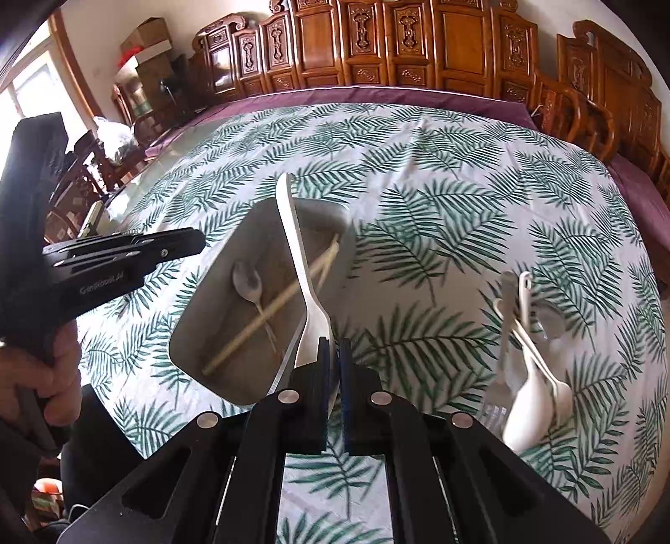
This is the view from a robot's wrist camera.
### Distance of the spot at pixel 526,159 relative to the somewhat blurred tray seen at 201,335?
About 57.6 centimetres

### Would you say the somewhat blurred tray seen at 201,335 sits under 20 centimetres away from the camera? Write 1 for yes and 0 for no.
0

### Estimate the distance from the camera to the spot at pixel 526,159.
About 35.2 centimetres

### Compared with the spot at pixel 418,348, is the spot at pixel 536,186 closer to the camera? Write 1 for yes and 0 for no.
0

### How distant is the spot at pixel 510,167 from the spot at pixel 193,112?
About 192.9 centimetres

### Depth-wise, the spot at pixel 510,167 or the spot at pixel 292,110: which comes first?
The spot at pixel 510,167

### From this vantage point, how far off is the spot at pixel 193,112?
About 139.1 centimetres

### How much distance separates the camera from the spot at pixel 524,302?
About 21.0 centimetres

